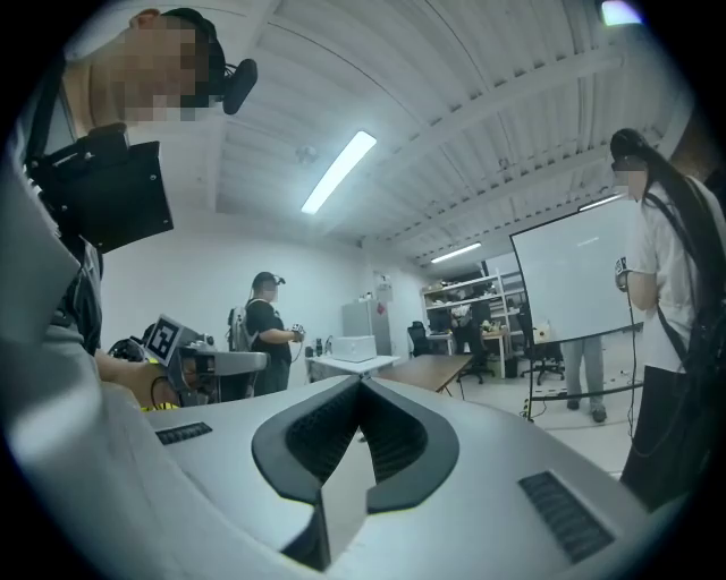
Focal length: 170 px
From the viewpoint, pixel 347,252 is farther than pixel 204,286 by approximately 2.41 m.
The camera's distance to pixel 427,381 comes out to 1.51 m.
From where the picture was taken, pixel 359,155 is about 1.89 m away.
